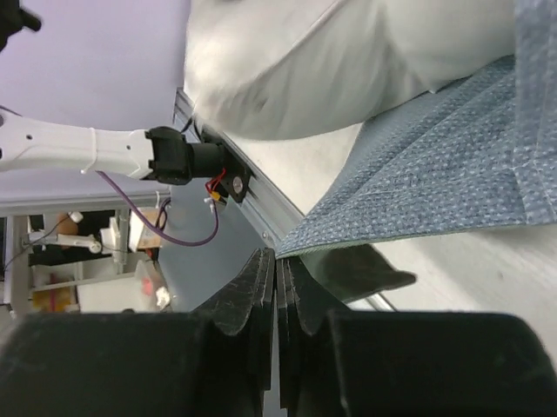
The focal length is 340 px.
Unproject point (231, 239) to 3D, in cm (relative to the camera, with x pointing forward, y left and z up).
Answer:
(62.7, 8.3, -5.9)

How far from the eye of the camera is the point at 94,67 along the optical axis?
703mm

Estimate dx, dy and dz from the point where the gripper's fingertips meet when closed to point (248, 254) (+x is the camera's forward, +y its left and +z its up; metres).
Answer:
(0.426, 0.044, -0.061)

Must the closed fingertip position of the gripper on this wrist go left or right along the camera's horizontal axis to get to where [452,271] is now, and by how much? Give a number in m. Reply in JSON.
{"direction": "right", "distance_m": 0.148}

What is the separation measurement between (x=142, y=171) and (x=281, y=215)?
0.723ft

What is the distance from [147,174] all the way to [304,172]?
24.8 cm

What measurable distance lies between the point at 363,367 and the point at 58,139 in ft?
1.670

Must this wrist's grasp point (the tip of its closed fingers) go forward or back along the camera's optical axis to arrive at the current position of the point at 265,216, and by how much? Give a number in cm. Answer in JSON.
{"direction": "forward", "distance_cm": 37.7}

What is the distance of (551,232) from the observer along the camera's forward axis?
0.222 meters

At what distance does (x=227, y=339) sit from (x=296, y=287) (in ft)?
0.183

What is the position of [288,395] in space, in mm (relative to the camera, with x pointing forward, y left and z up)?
(62, -2, -35)

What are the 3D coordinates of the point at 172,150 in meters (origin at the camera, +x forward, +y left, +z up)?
(0.544, 0.165, 0.090)

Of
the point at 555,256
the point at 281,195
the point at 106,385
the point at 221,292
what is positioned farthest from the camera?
the point at 281,195

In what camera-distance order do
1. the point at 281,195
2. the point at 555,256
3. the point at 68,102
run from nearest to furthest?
the point at 555,256 < the point at 281,195 < the point at 68,102

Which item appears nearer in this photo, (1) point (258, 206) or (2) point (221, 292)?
(2) point (221, 292)

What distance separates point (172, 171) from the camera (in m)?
0.544

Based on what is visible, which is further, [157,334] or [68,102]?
[68,102]

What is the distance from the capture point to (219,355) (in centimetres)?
3.7

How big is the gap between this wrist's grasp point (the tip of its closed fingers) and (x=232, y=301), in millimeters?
66

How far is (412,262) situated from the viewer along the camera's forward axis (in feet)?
1.027

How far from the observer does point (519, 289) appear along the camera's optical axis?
9.46 inches

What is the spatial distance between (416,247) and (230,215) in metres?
0.380

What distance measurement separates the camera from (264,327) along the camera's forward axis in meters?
0.069

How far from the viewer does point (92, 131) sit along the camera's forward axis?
0.471 meters

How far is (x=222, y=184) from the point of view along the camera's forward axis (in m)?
0.617

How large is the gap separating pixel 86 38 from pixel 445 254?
0.744m

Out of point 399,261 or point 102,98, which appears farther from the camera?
point 102,98
